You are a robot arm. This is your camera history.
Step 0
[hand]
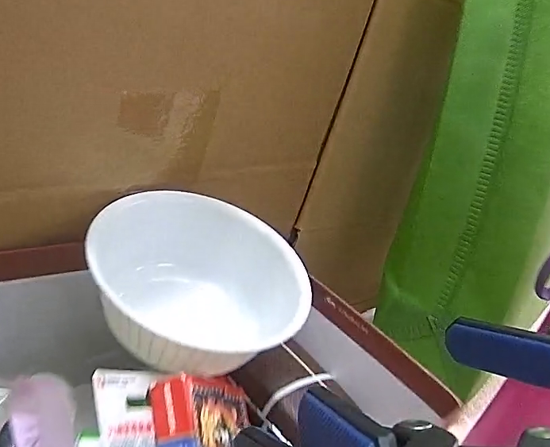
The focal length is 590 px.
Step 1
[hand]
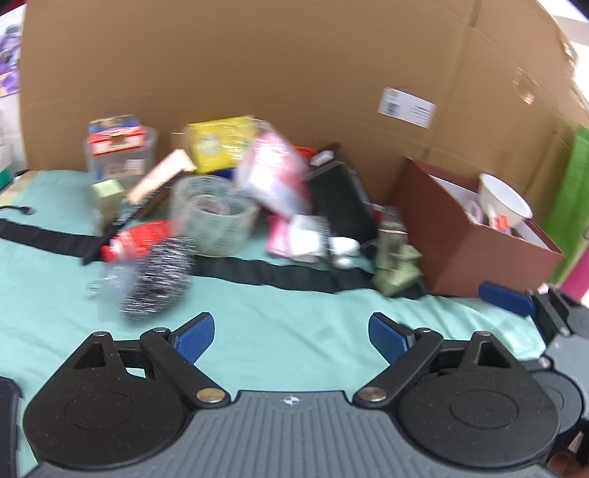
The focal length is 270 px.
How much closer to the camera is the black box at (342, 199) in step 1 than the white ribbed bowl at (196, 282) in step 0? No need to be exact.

0.07 m.

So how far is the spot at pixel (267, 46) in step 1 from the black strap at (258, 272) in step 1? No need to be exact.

~0.27 m.

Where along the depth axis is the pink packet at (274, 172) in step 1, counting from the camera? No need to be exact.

~0.28 m.

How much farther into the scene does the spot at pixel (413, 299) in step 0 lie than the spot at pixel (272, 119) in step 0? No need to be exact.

~0.09 m.

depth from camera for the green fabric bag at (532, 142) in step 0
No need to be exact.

~0.40 m.

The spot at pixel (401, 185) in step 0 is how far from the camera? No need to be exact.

~0.56 m.

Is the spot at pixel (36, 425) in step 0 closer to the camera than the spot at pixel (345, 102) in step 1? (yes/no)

Yes.

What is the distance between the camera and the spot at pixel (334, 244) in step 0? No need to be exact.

~0.53 m.

